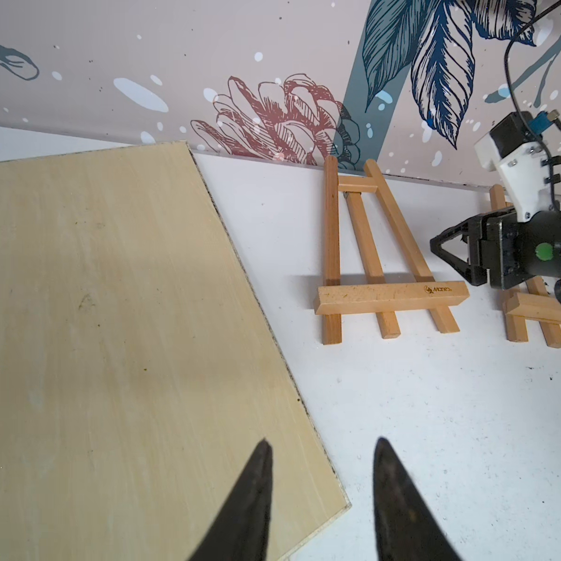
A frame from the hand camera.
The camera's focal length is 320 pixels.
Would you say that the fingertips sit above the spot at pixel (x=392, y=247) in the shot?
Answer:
no
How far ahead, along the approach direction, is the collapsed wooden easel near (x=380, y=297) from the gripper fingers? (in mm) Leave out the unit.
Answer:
241
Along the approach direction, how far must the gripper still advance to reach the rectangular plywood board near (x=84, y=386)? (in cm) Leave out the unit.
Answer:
13.4
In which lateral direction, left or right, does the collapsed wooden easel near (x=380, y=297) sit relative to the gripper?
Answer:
right
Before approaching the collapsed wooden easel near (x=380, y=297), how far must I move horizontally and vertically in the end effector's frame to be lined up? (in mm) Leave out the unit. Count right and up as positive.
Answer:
67, -92
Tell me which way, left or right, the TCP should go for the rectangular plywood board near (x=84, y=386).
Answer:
left
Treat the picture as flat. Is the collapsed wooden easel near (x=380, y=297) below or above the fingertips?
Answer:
above
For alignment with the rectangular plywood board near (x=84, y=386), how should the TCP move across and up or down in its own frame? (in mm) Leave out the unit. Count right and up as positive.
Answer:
-198, -110
